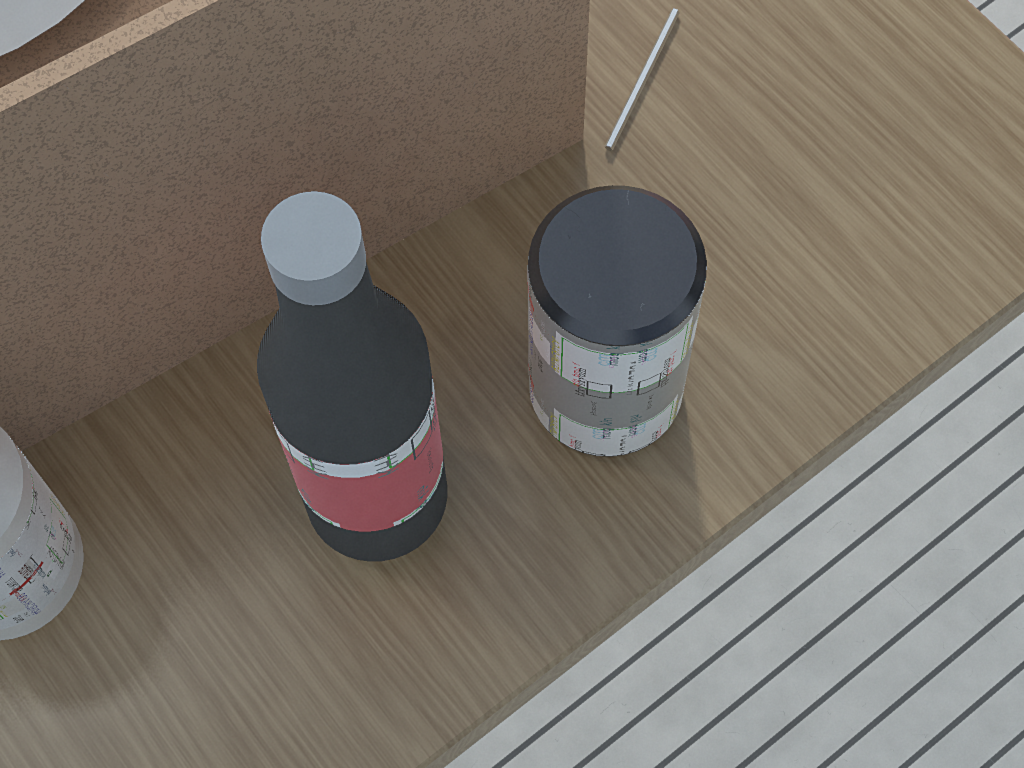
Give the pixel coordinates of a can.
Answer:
(612, 317)

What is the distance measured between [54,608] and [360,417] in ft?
0.65

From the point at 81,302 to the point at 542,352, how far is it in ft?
0.59

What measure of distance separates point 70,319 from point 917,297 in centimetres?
36.1

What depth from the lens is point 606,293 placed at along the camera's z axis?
0.64 m

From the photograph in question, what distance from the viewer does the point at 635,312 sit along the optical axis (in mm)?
633

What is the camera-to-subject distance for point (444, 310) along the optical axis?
0.77 meters

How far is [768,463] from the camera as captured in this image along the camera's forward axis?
0.74m

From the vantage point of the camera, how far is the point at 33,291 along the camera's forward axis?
65.0 centimetres

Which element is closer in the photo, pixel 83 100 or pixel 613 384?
pixel 83 100

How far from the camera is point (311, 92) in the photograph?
645 mm

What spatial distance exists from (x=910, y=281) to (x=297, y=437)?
1.005 feet

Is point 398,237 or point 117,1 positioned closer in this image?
point 398,237

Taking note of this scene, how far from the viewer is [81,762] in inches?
27.30

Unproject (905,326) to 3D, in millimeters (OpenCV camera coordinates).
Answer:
(172, -25, 763)

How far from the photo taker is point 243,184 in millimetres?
671

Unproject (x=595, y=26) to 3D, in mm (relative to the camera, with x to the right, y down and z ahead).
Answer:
(39, -169, 826)

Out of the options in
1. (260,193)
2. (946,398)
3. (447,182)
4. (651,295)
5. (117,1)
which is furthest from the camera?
(946,398)
